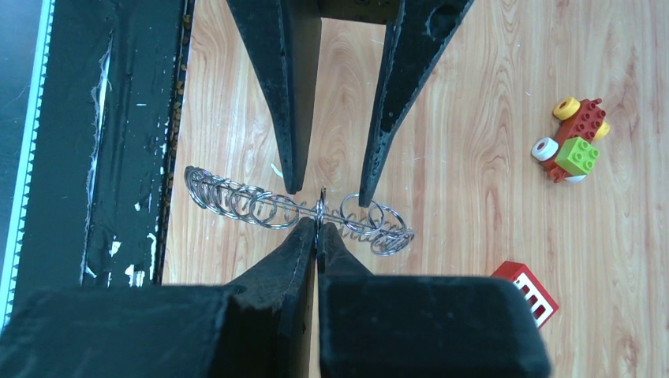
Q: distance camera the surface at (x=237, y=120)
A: 36.0 cm
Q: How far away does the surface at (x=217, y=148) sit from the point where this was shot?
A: 35.4 cm
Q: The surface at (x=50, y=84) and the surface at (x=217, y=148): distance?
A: 17.0 cm
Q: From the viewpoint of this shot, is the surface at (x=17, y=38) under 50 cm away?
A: yes
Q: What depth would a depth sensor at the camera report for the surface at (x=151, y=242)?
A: 33.5 cm
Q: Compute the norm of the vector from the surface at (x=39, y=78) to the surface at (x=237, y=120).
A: 19.2 cm
